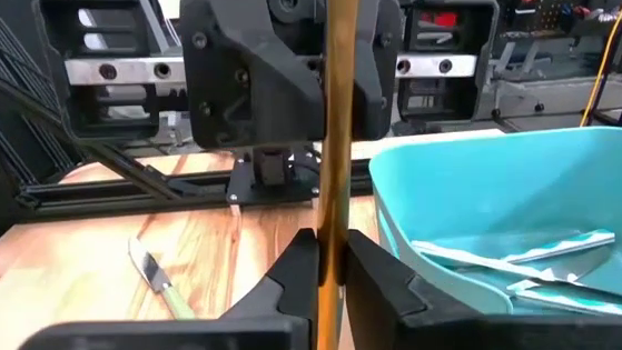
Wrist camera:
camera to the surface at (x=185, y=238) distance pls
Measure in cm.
42.9 centimeters.

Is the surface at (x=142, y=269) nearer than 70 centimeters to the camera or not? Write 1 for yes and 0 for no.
1

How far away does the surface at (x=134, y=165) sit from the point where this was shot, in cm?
The depth is 45.9 centimeters.

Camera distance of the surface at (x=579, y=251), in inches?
Approximately 14.3 inches.

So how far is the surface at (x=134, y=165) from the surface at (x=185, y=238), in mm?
Around 122 millimeters, point to point.

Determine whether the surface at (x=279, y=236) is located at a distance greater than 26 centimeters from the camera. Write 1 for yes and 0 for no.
1

